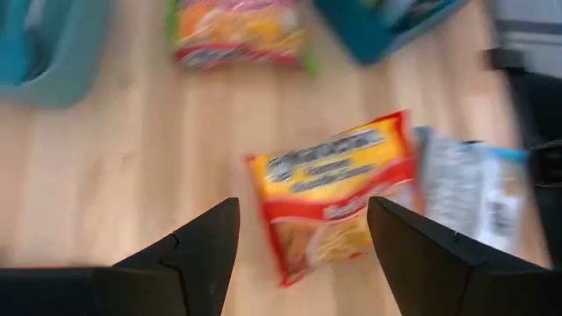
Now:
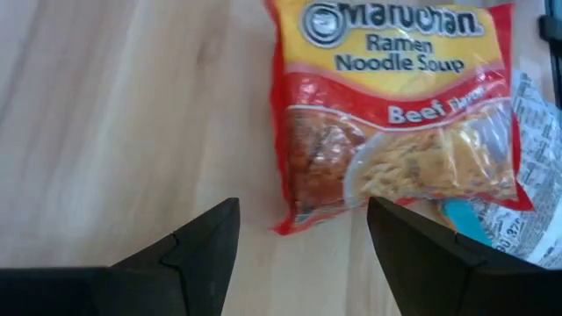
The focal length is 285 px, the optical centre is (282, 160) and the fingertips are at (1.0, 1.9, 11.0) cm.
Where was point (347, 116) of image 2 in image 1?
[302, 220]
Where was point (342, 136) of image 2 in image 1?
[301, 233]
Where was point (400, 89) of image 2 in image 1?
[332, 195]
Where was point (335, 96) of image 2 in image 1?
[293, 210]
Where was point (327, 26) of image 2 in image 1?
[281, 171]
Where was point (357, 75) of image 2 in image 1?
[304, 193]
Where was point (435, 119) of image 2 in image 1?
[357, 209]
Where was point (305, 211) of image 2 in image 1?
[294, 272]
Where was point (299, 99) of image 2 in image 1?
[275, 216]
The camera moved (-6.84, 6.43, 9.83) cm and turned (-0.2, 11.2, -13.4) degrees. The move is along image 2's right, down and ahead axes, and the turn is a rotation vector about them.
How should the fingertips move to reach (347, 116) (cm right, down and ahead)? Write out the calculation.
In image 1: (302, 220)
Lens distortion: small
With the camera's turn undone = (302, 220) rotated by (0.2, -11.2, 13.4) degrees = (232, 216)
Parallax in x = 232 − 347 = -115 px
Pixels from centre = 232 − 282 = -50 px
Depth = (focal length × move right − pixels from centre × move ahead) / parallax = (285 × (-6.84) − (-50) × 9.83) / (-115) = (-1949.4 − (-491.5)) / (-115) = -1457.9 / (-115) = 12.7 cm
Right of the camera = (x − centre x) × depth / focal length = (347 − 282) × 12.7 / 285 = 2.9 cm
Down from the camera = (y − centre y) × depth / focal length = (116 − 160) × 12.7 / 285 = -2.0 cm
Offset = (right, down, depth) − fingertips = (2.9, -2.0, 12.7) − (1.0, 1.9, 11.0) = (1.9, -3.9, 1.7) cm
Between the fingers? no
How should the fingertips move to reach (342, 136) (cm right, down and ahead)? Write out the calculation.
In image 1: (301, 233)
Lens distortion: small
With the camera's turn undone = (301, 233) rotated by (0.2, -11.2, 13.4) degrees = (228, 229)
Parallax in x = 228 − 342 = -114 px
Pixels from centre = 228 − 282 = -54 px
Depth = (focal length × move right − pixels from centre × move ahead) / parallax = (285 × (-6.84) − (-54) × 9.83) / (-114) = (-1949.4 − (-530.82)) / (-114) = -1418.58 / (-114) = 12.4 cm
Right of the camera = (x − centre x) × depth / focal length = (342 − 282) × 12.4 / 285 = 2.6 cm
Down from the camera = (y − centre y) × depth / focal length = (136 − 160) × 12.4 / 285 = -1.0 cm
Offset = (right, down, depth) − fingertips = (2.6, -1.0, 12.4) − (1.0, 1.9, 11.0) = (1.6, -2.9, 1.4) cm
Between the fingers? no
